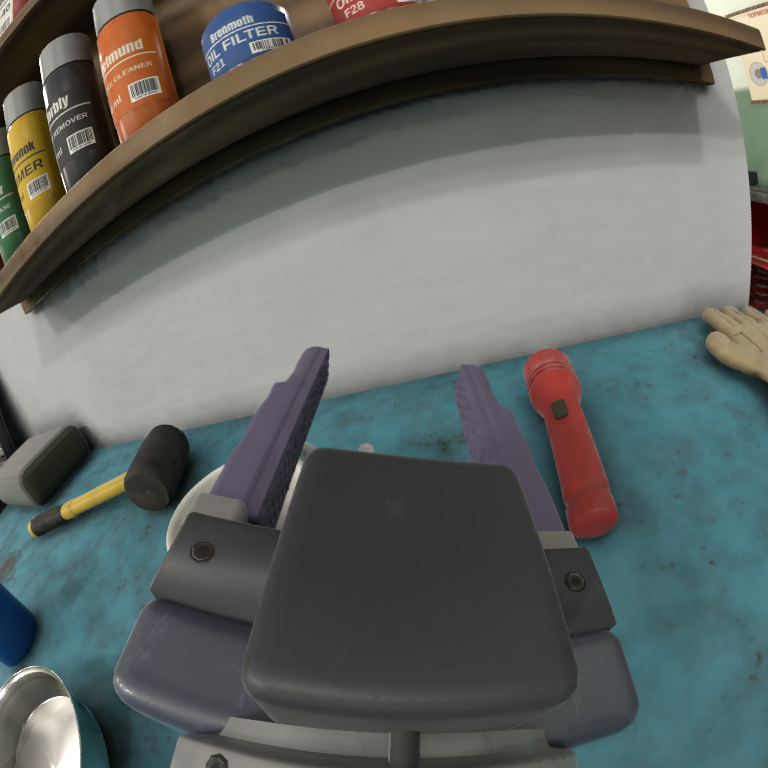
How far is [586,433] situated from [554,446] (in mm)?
23

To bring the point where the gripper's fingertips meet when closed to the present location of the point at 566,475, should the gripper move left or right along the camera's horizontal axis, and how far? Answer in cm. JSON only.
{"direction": "right", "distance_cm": 10.5}

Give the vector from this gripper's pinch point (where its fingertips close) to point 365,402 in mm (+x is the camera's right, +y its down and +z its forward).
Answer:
(-24, 26, 225)

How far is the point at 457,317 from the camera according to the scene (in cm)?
37.0

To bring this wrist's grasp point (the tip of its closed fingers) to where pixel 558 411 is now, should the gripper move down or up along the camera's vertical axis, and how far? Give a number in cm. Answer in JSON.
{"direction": "down", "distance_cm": 2.4}

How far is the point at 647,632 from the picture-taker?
116 mm

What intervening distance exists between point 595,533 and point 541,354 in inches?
6.22

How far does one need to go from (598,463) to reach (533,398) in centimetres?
8.7

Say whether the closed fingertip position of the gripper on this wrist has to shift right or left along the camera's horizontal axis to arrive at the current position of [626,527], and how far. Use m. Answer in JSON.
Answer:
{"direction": "right", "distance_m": 0.140}

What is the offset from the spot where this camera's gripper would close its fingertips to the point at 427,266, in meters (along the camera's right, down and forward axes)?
(0.039, -0.110, 0.177)

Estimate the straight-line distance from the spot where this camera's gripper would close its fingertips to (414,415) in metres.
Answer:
0.182

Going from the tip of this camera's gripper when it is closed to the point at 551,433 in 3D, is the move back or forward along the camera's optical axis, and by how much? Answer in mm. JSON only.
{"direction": "forward", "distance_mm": 63}

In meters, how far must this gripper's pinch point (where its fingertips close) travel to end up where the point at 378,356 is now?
0.233

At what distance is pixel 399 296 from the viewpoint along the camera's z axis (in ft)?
1.195

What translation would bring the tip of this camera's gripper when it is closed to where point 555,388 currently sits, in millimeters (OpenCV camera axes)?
(123, 9, 83)

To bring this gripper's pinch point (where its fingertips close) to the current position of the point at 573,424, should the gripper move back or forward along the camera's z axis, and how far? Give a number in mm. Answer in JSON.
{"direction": "forward", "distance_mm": 51}

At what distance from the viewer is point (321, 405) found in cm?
41.7

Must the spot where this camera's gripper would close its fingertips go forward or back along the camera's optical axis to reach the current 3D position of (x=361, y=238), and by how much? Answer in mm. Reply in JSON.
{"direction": "forward", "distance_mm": 168}

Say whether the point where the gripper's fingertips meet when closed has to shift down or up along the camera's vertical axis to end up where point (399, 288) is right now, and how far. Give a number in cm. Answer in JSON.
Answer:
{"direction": "up", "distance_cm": 9.1}

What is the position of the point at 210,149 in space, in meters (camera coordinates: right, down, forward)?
(-0.161, -0.218, 0.264)
